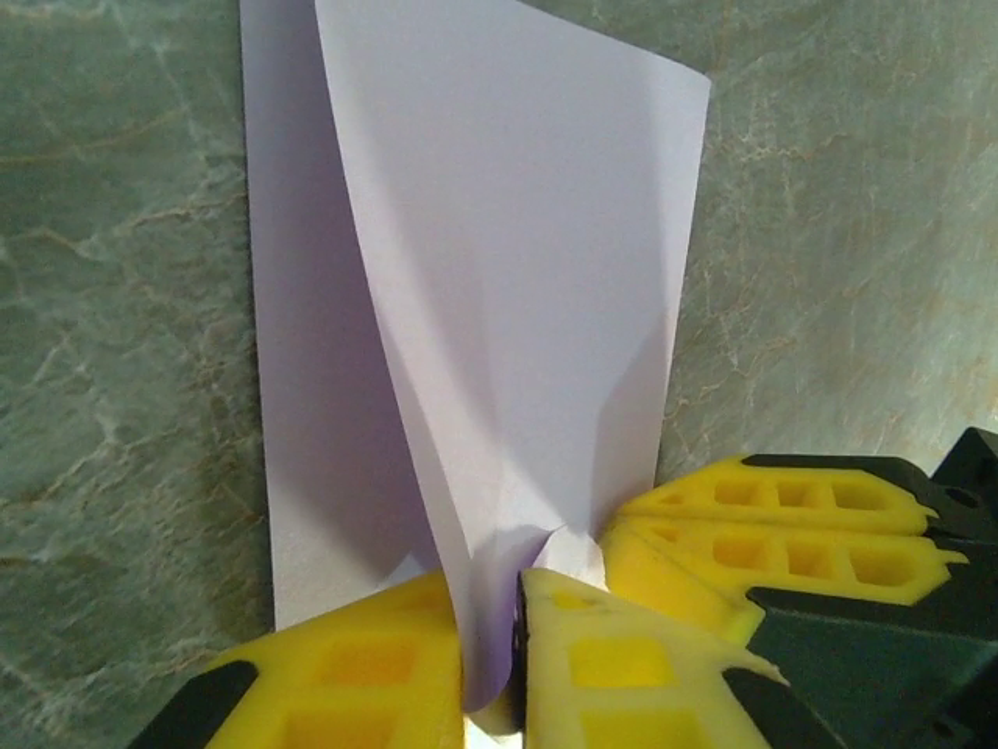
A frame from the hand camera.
- the paper at [521, 147] forward offset from the jaw tips along the tool axis (m): 0.04
- jaw alignment to the paper at [521, 147] (m; positive means right and up): 0.00, 0.06
